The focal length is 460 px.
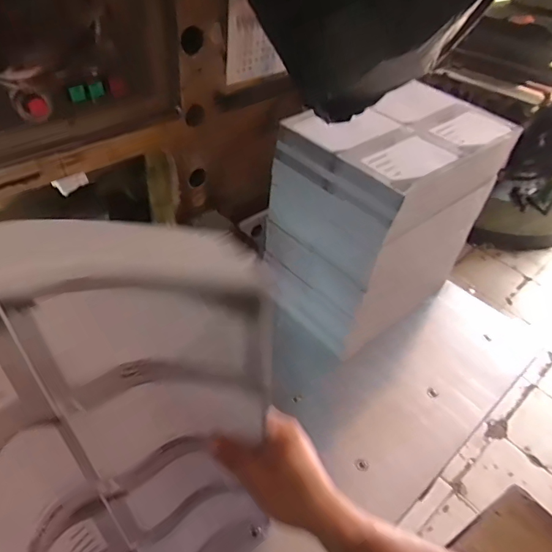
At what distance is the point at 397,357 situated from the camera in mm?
768

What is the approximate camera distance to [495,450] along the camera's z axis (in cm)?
160.1

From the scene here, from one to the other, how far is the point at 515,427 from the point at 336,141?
1501 mm

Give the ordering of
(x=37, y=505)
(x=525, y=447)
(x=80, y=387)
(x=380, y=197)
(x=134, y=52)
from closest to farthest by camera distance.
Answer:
(x=80, y=387) → (x=37, y=505) → (x=134, y=52) → (x=380, y=197) → (x=525, y=447)

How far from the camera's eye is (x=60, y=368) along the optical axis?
0.30 meters

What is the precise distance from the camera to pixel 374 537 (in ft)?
1.26

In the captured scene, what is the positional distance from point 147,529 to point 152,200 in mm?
452

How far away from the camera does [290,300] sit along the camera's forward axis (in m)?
0.80

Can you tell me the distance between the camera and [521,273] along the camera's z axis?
2304 millimetres

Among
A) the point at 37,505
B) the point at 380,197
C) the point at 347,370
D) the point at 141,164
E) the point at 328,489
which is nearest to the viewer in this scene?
the point at 37,505

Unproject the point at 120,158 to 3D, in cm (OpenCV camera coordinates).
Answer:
(-19.6, -14.9, 58.0)

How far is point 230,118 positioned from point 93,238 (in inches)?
16.48

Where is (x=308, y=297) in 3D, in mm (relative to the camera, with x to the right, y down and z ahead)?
(54, 36, 767)

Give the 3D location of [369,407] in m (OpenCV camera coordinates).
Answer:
(0.148, 0.209, 0.728)

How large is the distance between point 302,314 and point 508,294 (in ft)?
5.73

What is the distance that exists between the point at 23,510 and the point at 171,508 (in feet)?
0.48

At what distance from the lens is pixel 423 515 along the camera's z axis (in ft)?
4.71

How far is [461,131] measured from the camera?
702 mm

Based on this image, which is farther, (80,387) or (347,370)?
(347,370)

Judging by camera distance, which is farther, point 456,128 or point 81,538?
point 456,128

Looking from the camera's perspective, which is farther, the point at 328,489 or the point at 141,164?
the point at 141,164

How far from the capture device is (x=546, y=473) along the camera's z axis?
62.22 inches

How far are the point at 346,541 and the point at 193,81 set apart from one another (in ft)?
1.73
